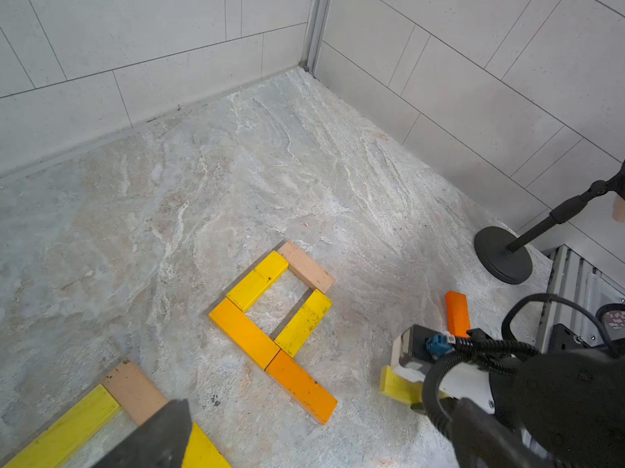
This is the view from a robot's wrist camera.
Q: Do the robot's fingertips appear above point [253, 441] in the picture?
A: Yes
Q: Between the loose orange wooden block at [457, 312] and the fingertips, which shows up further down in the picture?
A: The fingertips
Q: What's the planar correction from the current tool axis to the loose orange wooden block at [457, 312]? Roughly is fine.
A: 0.21m to the right, 0.18m down
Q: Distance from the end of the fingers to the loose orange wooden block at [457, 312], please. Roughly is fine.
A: Approx. 0.39m
